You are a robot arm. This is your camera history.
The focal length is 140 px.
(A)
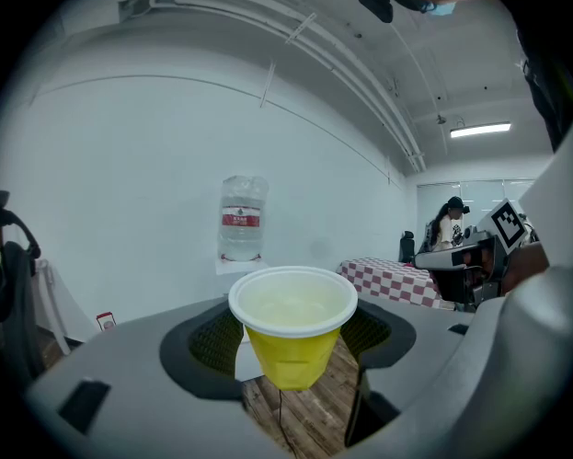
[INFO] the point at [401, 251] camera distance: 2.66 m
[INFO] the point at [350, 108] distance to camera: 1.50 m
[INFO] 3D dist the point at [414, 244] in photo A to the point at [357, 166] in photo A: 2.73 m
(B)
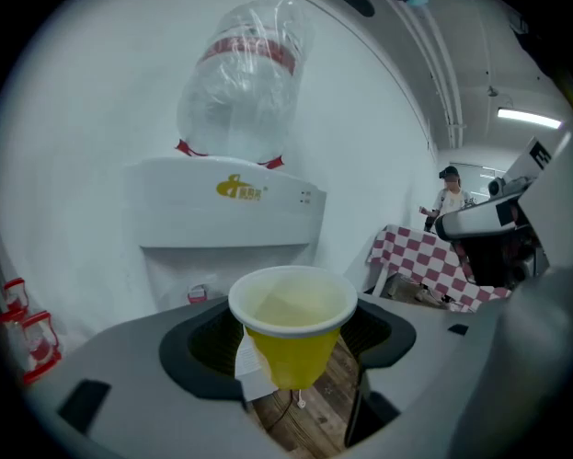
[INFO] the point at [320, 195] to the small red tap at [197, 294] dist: 0.22 m
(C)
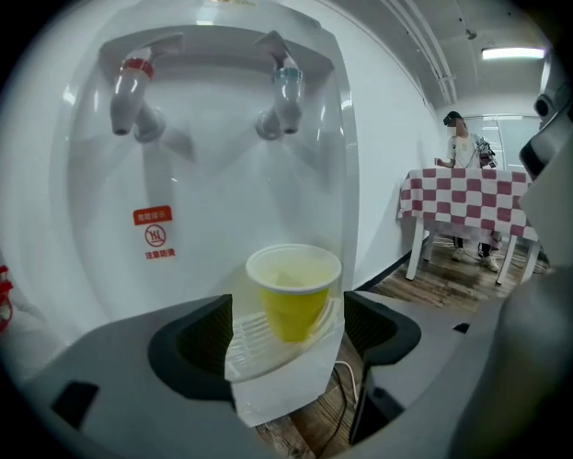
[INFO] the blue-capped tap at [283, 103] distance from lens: 0.07 m
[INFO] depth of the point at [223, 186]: 0.10 m
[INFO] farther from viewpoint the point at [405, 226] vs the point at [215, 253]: the point at [405, 226]
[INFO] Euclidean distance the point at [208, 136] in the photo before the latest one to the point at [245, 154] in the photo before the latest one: 0.07 m
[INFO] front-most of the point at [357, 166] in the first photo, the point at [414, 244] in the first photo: the point at [357, 166] in the first photo
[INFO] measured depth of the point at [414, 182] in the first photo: 2.74 m
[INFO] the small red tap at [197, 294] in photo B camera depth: 0.14 m
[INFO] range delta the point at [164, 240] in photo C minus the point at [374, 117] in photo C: -0.42 m
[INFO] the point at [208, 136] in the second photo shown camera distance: 0.19 m
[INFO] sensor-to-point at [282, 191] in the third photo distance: 0.13 m
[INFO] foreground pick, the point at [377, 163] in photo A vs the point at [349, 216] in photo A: the point at [349, 216] in photo A
